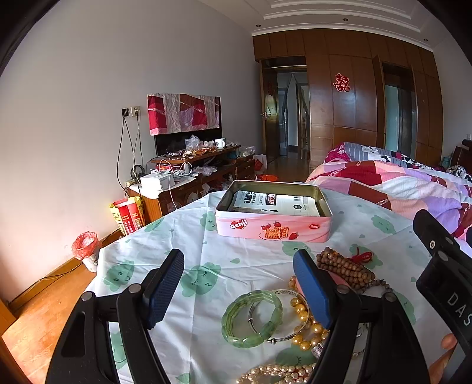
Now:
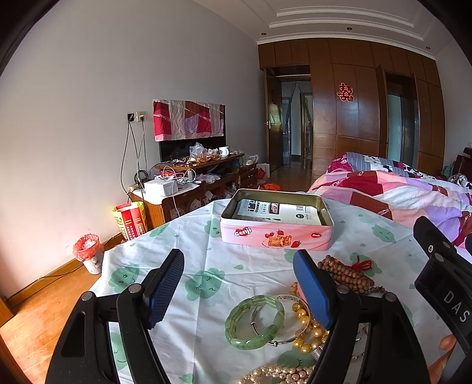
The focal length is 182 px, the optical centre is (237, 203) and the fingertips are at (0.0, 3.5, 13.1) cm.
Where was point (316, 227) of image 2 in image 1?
[314, 218]
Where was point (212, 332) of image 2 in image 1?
[208, 329]
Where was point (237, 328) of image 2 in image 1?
[234, 325]
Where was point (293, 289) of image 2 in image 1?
[291, 283]
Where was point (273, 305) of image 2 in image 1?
[271, 300]
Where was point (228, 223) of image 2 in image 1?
[224, 216]
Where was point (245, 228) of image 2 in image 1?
[241, 220]
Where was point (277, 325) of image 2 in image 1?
[274, 321]
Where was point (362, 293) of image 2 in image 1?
[363, 286]
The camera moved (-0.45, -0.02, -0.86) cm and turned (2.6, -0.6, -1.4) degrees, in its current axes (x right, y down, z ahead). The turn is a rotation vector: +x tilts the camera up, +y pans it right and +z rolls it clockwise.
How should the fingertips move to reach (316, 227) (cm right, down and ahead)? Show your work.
Match in image 1: (314, 218)
Lens distortion: small
Without the rotation = (314, 218) rotated by (-2.6, 0.6, 1.4) degrees = (316, 228)
Shift in y = 228 − 227 = 1 px, too small to triangulate
Depth ≈ 26.9 cm
Right of the camera ≈ 12.5 cm
Down from the camera ≈ 3.8 cm
Offset = (right, down, depth) − fingertips = (12.5, 3.8, 26.9) − (0.0, 3.5, 13.1) = (12.5, 0.3, 13.8) cm
If I closed now, would that point be between the fingertips? no
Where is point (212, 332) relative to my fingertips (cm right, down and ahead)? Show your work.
Match in image 1: (208, 329)
Lens distortion: too large to triangulate
Depth ≈ 15.6 cm
Right of the camera ≈ -2.7 cm
Down from the camera ≈ 13.6 cm
Offset = (right, down, depth) − fingertips = (-2.7, 13.6, 15.6) − (0.0, 3.5, 13.1) = (-2.7, 10.1, 2.5) cm
If I closed now, would that point be between the fingertips? no
